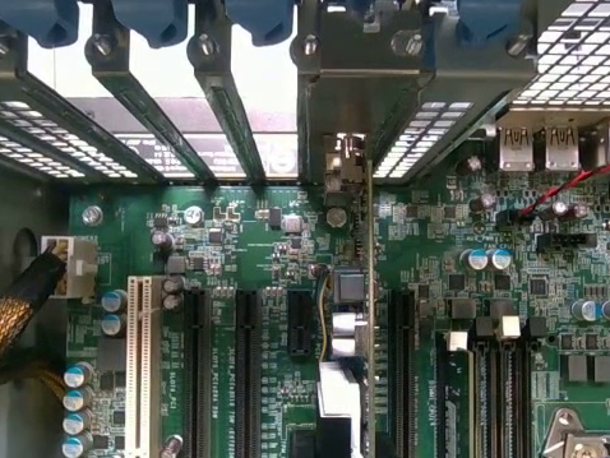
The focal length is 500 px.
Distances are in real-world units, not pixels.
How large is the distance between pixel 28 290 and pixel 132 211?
69 mm

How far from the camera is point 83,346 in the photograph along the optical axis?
0.654ft

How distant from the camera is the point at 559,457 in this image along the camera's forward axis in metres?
0.20

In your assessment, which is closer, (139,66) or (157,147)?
(139,66)

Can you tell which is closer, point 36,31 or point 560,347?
point 36,31

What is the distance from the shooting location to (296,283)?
0.20 meters

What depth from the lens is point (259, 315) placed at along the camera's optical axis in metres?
0.20

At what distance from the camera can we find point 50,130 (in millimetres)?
137

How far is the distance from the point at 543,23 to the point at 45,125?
0.12 meters

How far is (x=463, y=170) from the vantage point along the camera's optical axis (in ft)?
0.68

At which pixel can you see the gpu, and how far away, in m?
[356, 318], 0.147 m

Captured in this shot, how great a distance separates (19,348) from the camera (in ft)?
0.58

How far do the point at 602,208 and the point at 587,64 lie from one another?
0.09 meters

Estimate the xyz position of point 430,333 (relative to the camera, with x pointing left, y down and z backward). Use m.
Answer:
(-0.051, 0.043, -0.203)

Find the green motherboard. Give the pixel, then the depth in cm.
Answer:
[253, 255], 20.6 cm

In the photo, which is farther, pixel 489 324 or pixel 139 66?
pixel 489 324

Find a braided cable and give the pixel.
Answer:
(3,332)

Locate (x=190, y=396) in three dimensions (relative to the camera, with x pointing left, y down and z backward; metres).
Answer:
(0.046, 0.068, -0.199)

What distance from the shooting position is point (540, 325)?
0.19m
